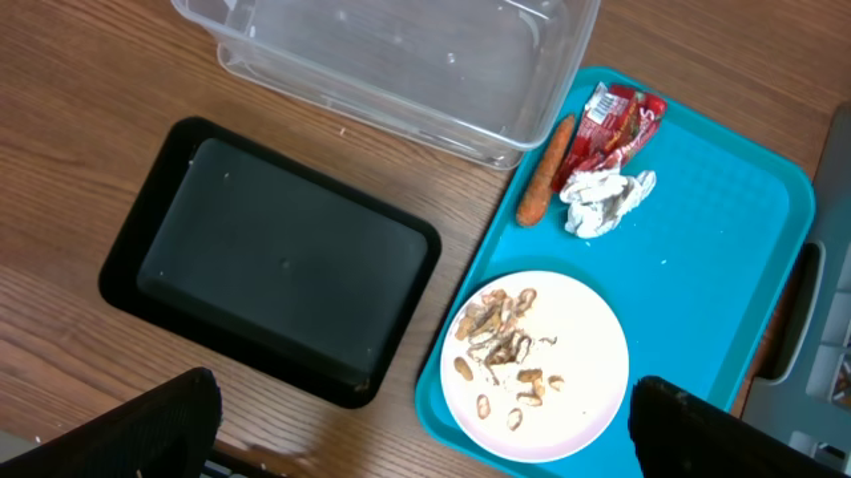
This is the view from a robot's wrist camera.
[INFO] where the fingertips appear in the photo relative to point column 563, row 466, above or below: above
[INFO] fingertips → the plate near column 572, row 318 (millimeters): 370
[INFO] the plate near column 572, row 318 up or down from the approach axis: down
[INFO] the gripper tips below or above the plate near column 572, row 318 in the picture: below
